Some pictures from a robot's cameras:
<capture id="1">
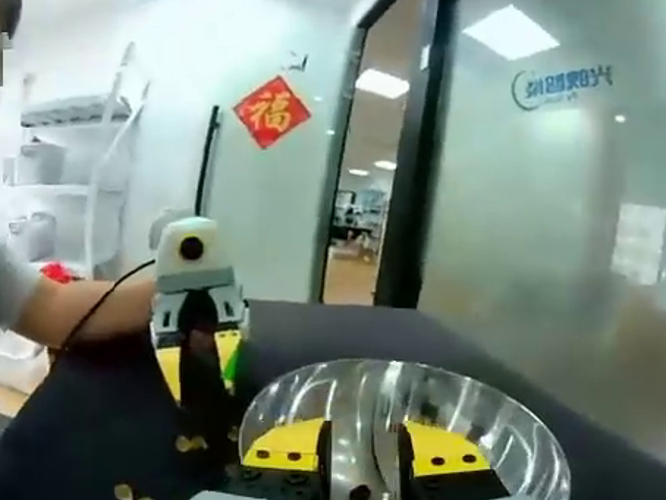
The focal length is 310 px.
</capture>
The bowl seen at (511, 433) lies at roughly 16.5 cm from the camera.
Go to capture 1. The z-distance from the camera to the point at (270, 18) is 155.9 cm.
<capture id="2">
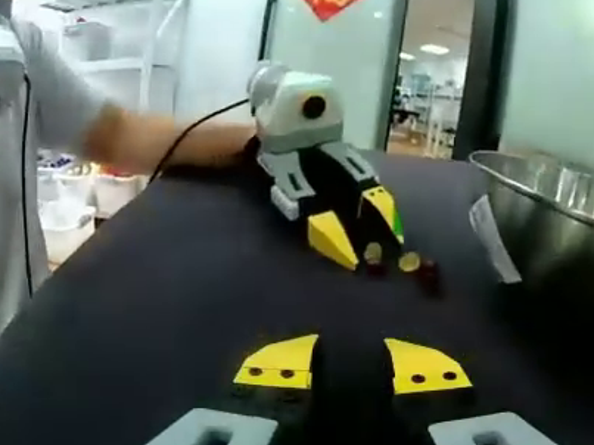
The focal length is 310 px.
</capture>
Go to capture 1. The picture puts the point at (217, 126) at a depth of 163.7 cm.
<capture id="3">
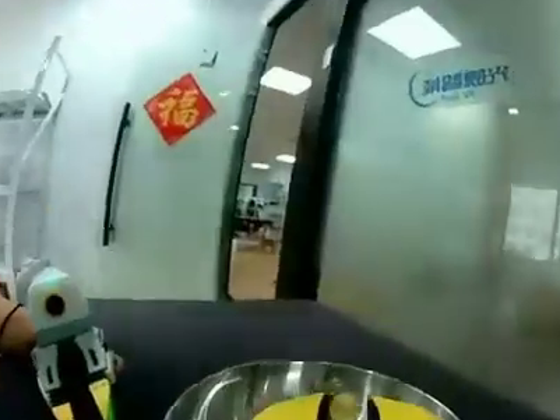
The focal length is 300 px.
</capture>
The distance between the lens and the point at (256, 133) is 172.9 cm.
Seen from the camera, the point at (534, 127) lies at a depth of 33.0 cm.
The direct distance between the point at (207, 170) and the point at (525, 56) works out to 159.4 cm.
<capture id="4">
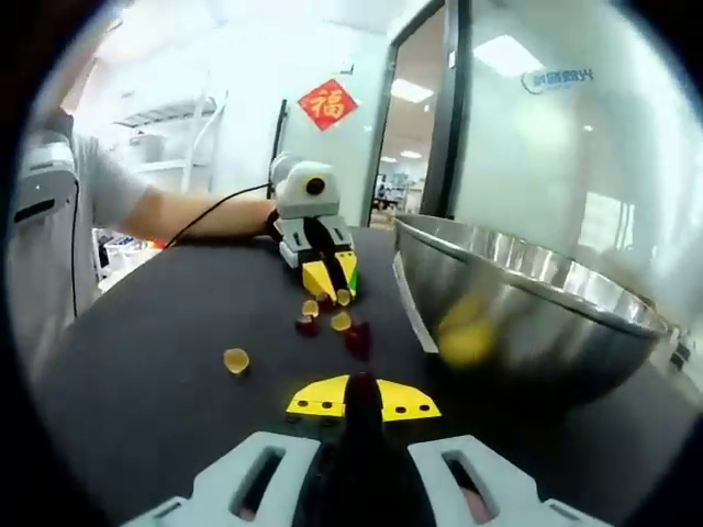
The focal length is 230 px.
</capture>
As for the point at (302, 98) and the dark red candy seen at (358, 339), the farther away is the point at (302, 98).
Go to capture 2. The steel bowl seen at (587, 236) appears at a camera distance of 8.8 cm.
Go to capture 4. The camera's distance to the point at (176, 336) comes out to 11.6 cm.
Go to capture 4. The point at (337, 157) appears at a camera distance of 153.9 cm.
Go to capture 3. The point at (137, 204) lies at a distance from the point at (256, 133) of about 80.4 cm.
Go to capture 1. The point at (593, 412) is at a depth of 29.9 cm.
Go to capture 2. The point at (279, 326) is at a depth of 15.5 cm.
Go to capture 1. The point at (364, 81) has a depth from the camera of 173.6 cm.
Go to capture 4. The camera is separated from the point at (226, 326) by 14.3 cm.
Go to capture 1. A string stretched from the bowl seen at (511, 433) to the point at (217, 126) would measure 188.7 cm.
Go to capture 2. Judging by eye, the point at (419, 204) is 35.1 cm from the camera.
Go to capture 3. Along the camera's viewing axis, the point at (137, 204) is 158.9 cm out.
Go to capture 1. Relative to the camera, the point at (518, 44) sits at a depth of 48.5 cm.
